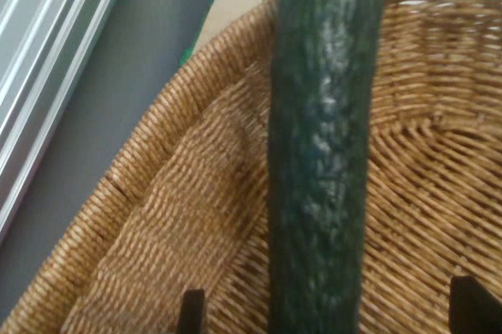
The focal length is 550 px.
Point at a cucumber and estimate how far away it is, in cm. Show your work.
Pixel: (328, 29)
Opposite edges: (269, 186), (365, 193)
Size in the image = √((365 - 269)² + (193 - 186)²) = 96 px
Actual size ≈ 3.5 cm
Depth = focal length · actual size / size in the image = 550 · 3.5 / 96 = 20.1 cm
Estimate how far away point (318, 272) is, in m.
0.19
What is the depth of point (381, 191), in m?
0.26
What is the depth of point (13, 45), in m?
0.35
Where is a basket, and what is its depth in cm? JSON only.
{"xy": [172, 222], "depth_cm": 24.0}
